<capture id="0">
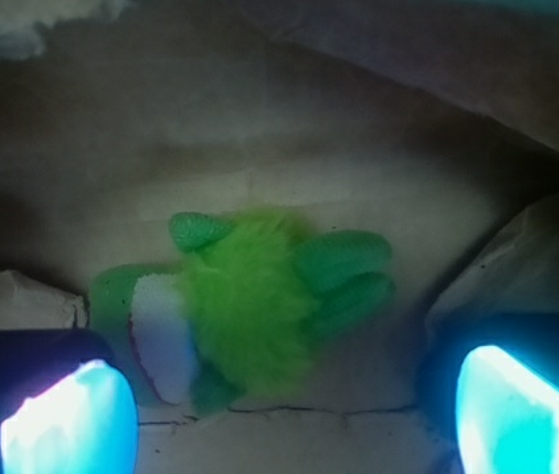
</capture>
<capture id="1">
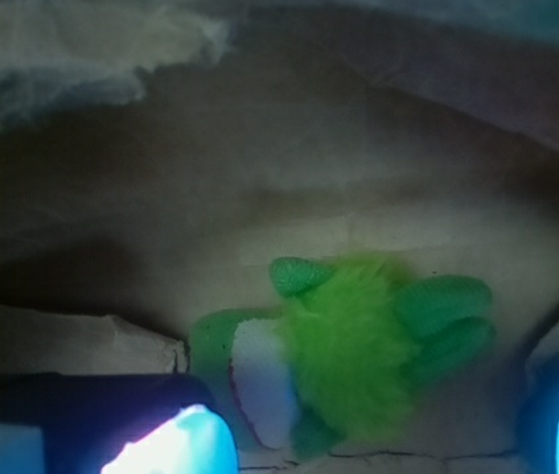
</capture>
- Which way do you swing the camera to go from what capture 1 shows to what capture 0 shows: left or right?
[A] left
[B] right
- B
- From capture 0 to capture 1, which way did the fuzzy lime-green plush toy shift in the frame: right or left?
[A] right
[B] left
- A
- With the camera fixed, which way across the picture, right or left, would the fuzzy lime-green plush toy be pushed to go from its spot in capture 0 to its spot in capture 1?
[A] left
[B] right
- B
